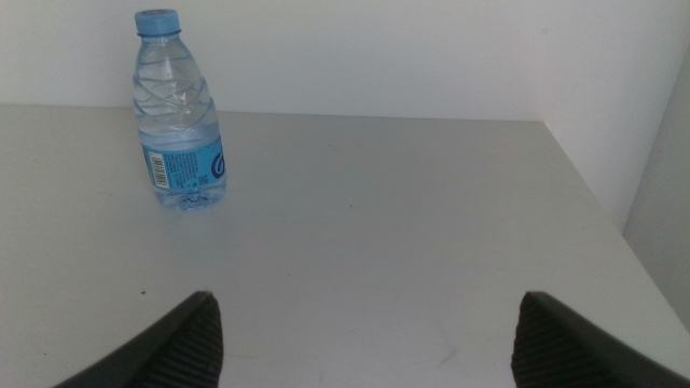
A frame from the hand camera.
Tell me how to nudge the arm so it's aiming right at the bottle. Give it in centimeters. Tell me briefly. The move is 14.3 cm left and 0.8 cm up.
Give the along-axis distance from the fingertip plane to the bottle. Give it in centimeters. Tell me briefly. About 28.8 cm along the axis.
